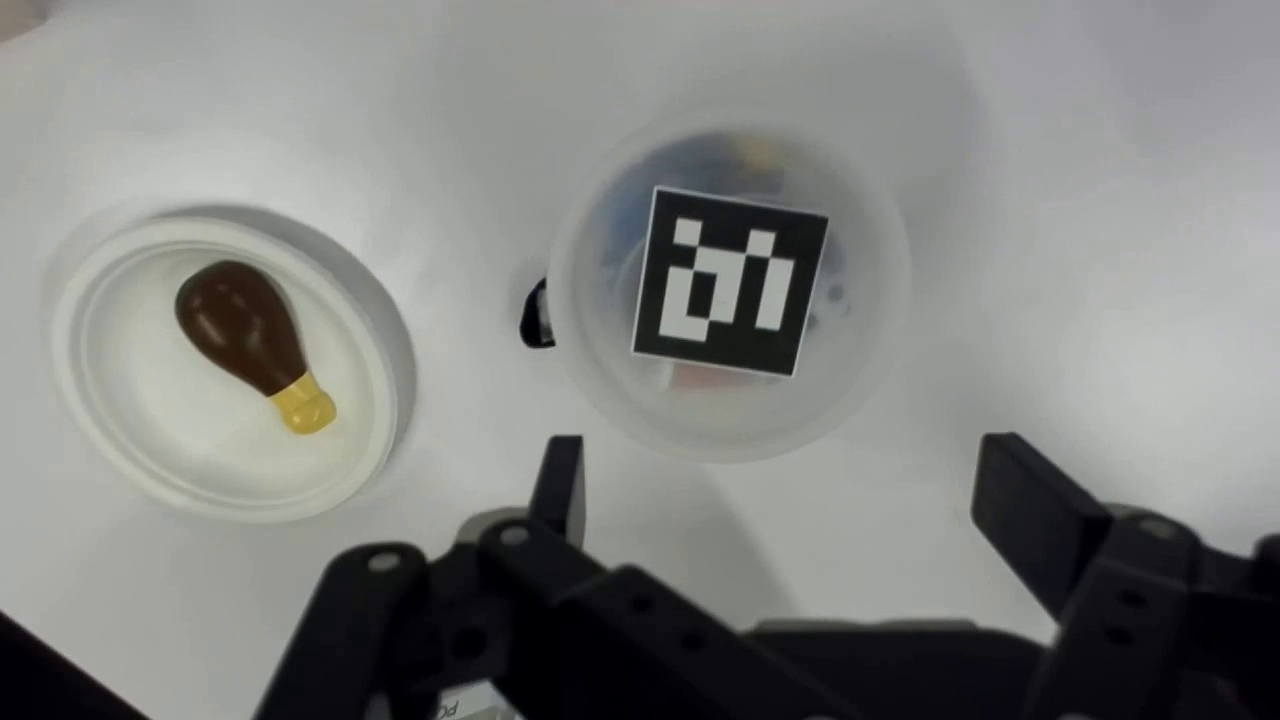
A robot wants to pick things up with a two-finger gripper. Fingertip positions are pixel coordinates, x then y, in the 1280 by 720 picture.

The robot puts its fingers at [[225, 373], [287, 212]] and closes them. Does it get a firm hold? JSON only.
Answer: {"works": true}

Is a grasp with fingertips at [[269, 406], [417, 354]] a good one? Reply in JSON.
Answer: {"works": true}

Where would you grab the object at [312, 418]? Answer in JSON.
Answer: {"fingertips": [[264, 402], [424, 371]]}

